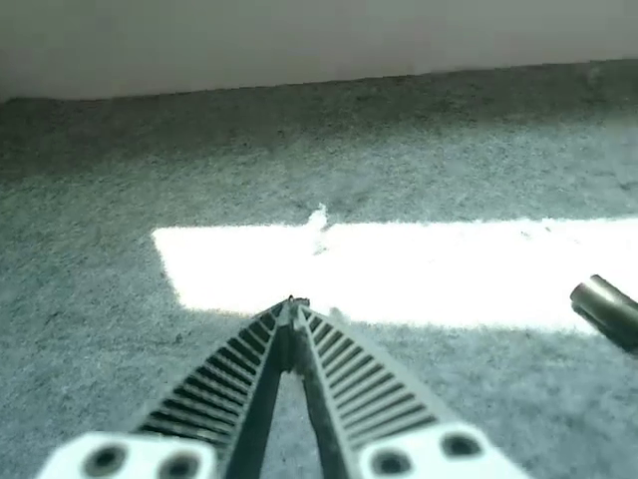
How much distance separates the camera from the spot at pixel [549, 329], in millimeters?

About 211 millimeters.

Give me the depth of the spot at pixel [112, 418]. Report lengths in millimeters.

Approximately 218 millimeters.

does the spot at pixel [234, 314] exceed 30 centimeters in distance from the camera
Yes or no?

no

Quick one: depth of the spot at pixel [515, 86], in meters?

0.378 meters from the camera.

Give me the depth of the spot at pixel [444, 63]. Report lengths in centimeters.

It's 41.5 centimeters away.

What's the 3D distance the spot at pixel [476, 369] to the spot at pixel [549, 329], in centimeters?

4.2 centimeters or so.

